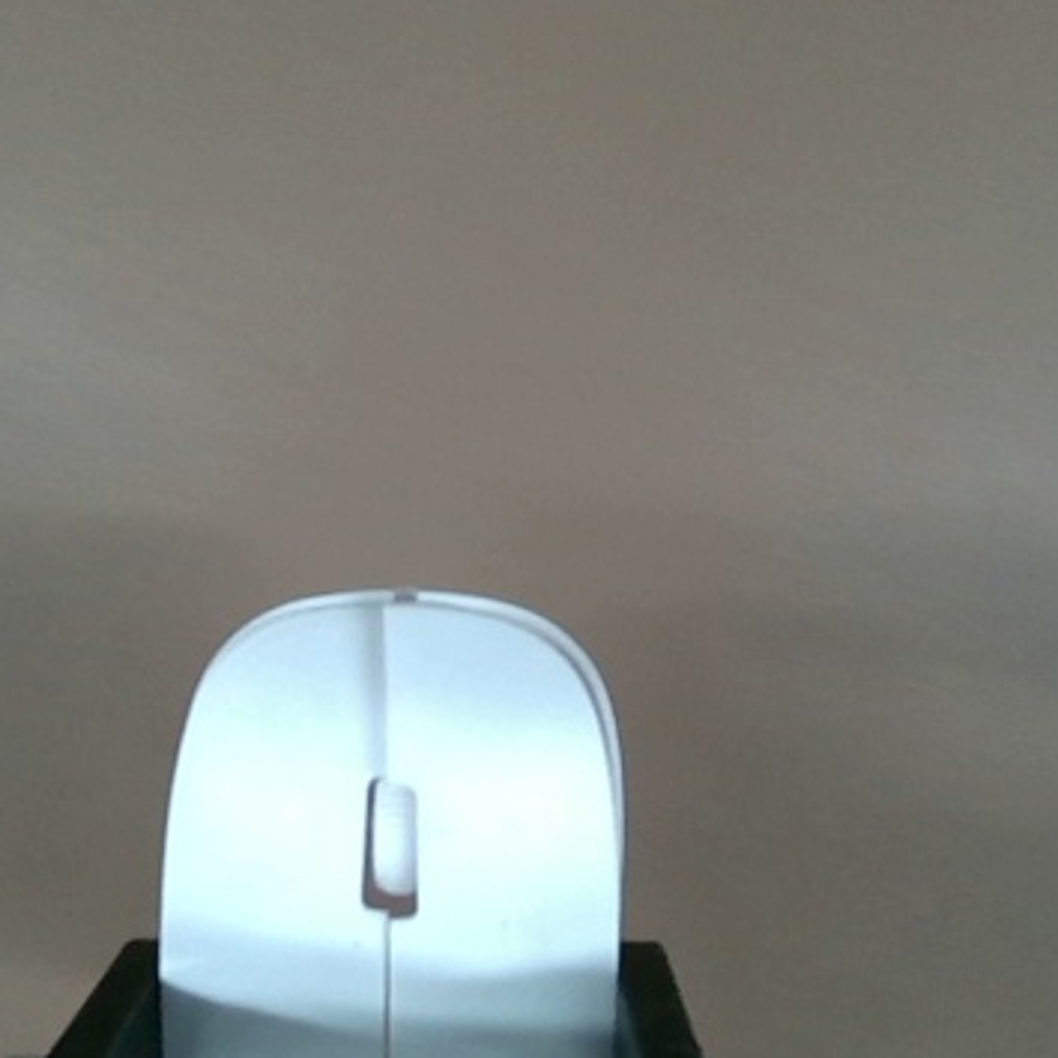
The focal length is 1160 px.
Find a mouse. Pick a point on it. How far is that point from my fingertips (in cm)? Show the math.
Where the fingertips would meet: at (391, 1036), depth ≈ 16.4 cm
Mouse: at (390, 847), depth ≈ 13.7 cm
Ahead = object depth − fingertip depth = 13.7 − 16.4 = -2.7 cm
Right of the fingertips ≈ 0.2 cm
Down from the fingertips ≈ -3.3 cm
Straight-line distance = √(ahead² + right² + down²) = √((-2.7)² + 0.2² + (-3.3)²) = 4.3 cm
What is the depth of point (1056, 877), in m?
0.29
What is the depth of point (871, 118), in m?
0.27
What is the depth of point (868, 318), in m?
0.27
